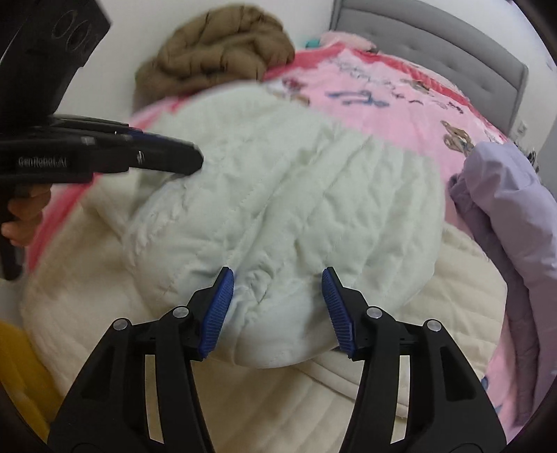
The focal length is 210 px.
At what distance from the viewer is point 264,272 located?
0.114 m

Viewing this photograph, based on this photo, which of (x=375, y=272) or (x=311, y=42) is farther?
(x=311, y=42)

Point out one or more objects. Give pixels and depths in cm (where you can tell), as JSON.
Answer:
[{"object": "lilac jacket", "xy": [504, 216]}, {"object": "pink printed bedspread", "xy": [383, 91], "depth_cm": 57.3}, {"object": "cream quilted jacket", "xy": [288, 194], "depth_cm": 13.6}, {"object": "brown puffy coat", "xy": [219, 56], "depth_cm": 39.6}, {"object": "grey headboard", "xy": [434, 45]}]

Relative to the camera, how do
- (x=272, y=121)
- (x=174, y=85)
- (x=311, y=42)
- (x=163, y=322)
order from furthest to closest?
(x=311, y=42) > (x=174, y=85) > (x=272, y=121) > (x=163, y=322)

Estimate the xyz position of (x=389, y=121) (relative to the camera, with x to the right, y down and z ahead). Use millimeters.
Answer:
(275, -239, 432)

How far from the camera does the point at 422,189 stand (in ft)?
0.490

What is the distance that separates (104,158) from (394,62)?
1369mm

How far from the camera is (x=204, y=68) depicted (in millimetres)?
419

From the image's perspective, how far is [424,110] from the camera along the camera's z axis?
1.732 ft

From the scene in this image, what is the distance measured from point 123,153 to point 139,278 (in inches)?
3.02

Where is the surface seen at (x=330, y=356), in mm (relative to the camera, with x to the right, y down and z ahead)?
(42, 107, 141)

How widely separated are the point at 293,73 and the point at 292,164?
62.4cm

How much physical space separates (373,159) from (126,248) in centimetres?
20.4

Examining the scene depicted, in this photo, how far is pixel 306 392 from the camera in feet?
0.414

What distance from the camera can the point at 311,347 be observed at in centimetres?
9.8

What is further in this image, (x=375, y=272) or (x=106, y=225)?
(x=106, y=225)

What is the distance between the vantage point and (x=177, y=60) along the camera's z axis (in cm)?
41.5

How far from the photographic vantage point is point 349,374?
13.0 centimetres
